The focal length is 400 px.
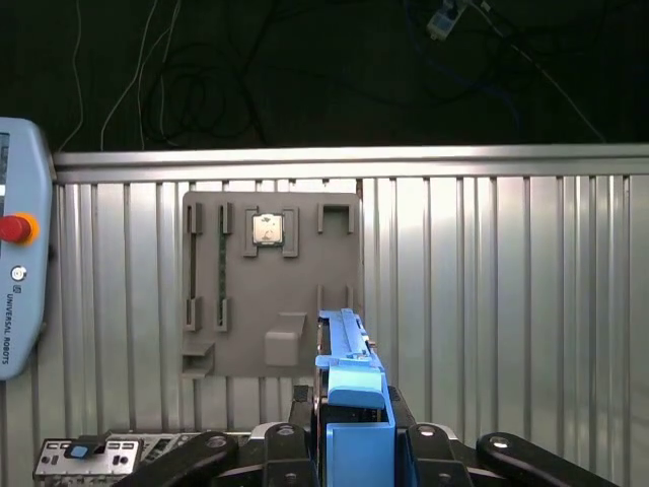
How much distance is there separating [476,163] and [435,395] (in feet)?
0.923

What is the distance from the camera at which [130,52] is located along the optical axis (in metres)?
1.327

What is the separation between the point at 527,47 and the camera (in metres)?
1.290

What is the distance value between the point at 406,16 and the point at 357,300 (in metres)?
1.173

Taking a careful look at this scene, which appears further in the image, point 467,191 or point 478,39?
point 478,39

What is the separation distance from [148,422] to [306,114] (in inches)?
41.71

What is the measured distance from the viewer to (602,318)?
1.566 feet

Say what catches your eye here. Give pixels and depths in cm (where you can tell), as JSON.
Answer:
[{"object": "ribbed metal table", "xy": [507, 304], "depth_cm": 47.8}, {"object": "grey fixture plate", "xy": [269, 294], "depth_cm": 47.1}, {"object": "disk", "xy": [347, 350], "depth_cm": 16.5}, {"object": "small square chip", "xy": [268, 228], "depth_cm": 45.9}, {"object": "red button", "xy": [14, 228]}]

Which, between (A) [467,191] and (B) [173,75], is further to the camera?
(B) [173,75]

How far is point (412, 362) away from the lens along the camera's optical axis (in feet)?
1.574

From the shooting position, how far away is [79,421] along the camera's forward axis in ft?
1.591

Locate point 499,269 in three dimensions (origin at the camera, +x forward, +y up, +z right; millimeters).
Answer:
(478, -25, 209)

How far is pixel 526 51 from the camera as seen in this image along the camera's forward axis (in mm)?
1290

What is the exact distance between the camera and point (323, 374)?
0.145 metres

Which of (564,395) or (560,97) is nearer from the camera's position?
(564,395)

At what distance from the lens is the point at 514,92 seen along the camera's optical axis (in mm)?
1296

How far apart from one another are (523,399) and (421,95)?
3.505ft

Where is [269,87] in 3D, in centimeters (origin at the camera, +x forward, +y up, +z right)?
(130.7, 52.6, -18.1)
